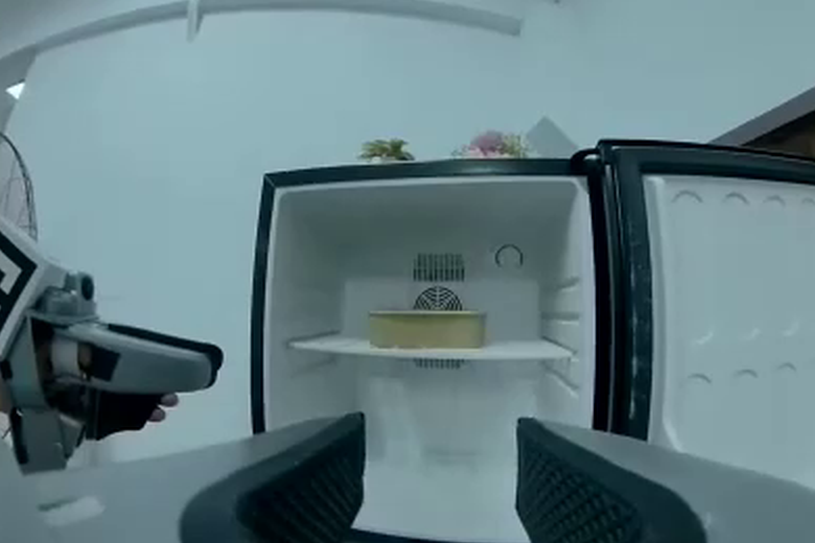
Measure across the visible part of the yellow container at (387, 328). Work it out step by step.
Real size ~ 14.7 cm
Edge pixels: (370, 329), (485, 329)
Apparent size = 485 - 370 = 115 px
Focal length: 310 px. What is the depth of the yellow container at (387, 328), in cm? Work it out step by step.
Depth = focal length * real size / apparent size = 310 * 14.7 / 115 = 39.6 cm
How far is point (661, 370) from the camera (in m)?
0.24
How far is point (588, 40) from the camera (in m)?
0.88
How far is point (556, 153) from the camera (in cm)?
88.3
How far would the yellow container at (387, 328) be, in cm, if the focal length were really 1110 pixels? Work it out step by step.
Depth = focal length * real size / apparent size = 1110 * 14.7 / 115 = 141.9 cm
